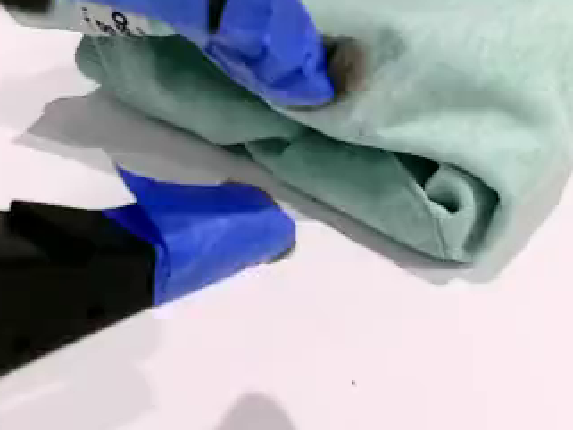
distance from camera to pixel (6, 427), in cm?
~15.0 cm
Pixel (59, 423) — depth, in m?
~0.149 m
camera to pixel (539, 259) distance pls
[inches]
~6.9 in
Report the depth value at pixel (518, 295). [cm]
~16.6 cm
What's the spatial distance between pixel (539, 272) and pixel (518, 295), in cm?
~1.0 cm
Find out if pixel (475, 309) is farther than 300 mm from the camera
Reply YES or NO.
NO
